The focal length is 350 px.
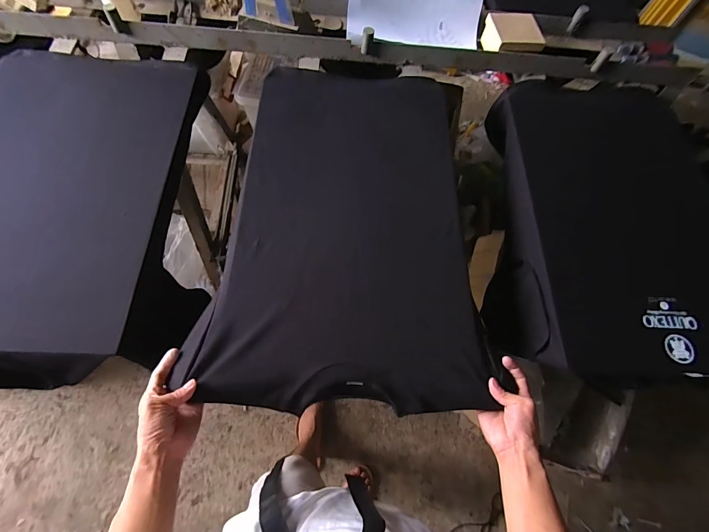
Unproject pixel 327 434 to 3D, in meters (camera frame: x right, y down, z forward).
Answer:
(-0.101, 0.634, 1.304)

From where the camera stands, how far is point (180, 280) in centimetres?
136.2

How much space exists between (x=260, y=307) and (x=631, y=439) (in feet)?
5.167

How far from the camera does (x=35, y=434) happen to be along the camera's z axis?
1212mm

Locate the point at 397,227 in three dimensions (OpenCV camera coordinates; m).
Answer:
(0.079, -0.071, 0.640)

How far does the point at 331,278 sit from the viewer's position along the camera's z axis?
0.589 metres

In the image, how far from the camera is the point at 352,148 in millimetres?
715

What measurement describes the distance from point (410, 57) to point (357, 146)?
11.31 inches

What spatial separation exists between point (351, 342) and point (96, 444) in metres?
1.222

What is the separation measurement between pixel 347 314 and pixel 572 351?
107.1 centimetres

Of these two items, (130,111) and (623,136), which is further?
(623,136)

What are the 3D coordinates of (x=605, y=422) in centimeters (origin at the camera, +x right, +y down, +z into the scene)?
(77.5, 48.5, 107.1)

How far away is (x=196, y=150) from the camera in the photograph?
1.718 m

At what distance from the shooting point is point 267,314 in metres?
0.554

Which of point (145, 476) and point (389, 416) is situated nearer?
point (145, 476)

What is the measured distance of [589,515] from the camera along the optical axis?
1.246 m

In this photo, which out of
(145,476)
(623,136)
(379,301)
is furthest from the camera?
(623,136)

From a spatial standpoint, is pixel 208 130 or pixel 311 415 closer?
pixel 311 415

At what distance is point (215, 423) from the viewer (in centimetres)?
127.4

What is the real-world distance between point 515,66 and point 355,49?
1.266ft

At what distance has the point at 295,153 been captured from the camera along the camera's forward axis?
68.6 cm

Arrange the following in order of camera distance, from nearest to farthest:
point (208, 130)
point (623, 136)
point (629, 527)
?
1. point (623, 136)
2. point (629, 527)
3. point (208, 130)

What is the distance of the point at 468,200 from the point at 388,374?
1.113m
